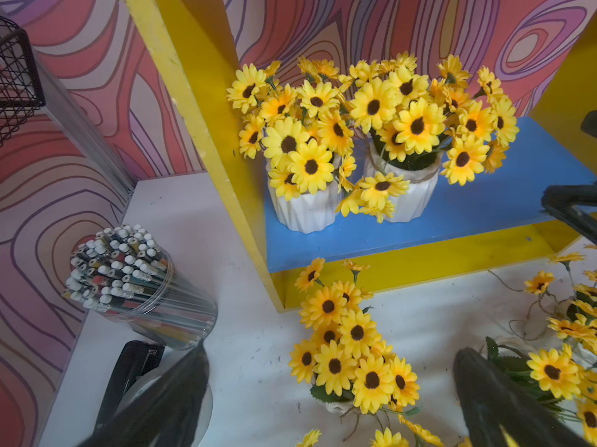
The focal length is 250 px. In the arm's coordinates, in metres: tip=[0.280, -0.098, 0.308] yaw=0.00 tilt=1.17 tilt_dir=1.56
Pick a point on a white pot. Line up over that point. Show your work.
White pot: at (411, 203)
Going straight down, the gripper lands at: (325, 420)
Offset right in the picture ≈ 0.101 m
Offset up in the picture ≈ 0.185 m
Picture right, in the arm's axes = (cos(yaw), sin(yaw)) = (cos(0.00), sin(0.00)) = (1.000, 0.000)
Picture up, in the arm's axes = (-sin(yaw), cos(yaw)) = (0.000, 1.000)
Move = offset right * picture right + offset up * picture up = 0.101 * (1.000, 0.000) + 0.185 * (0.000, 1.000) = (0.101, 0.185) m
Goal = tip + move = (0.280, -0.098) + (0.101, 0.185) = (0.381, 0.087) m
Distance to move = sqrt(0.101^2 + 0.185^2) = 0.211 m
Already lined up (within 0.02 m)? 0.211 >= 0.02, so no
